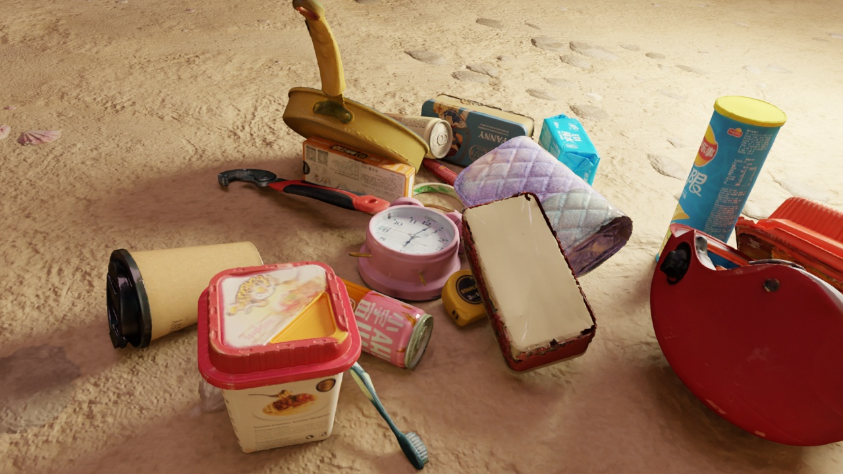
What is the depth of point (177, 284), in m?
0.53
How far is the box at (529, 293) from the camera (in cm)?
59.1
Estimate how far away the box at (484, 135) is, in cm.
90.5
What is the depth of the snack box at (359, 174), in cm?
77.8
